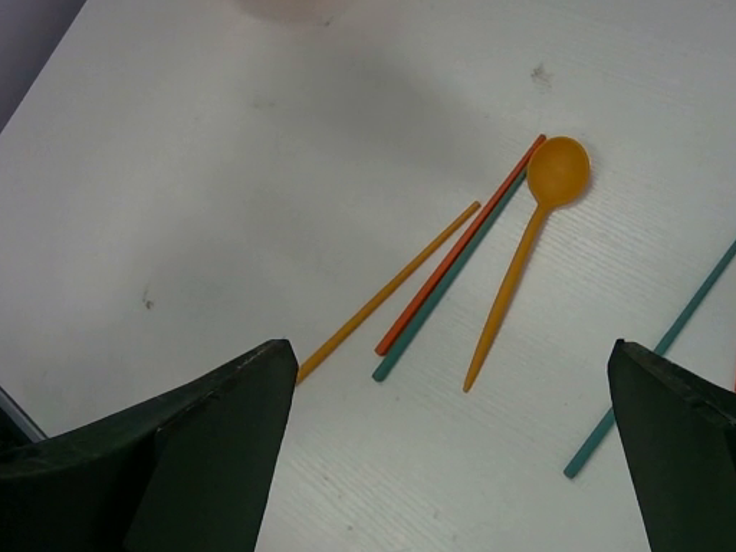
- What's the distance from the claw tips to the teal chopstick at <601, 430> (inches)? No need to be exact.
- Approximately 9 inches.
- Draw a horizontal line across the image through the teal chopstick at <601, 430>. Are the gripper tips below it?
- No.
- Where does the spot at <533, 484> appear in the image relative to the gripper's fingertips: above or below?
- Below.
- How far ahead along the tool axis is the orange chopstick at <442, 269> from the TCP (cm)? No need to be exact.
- Approximately 17 centimeters.
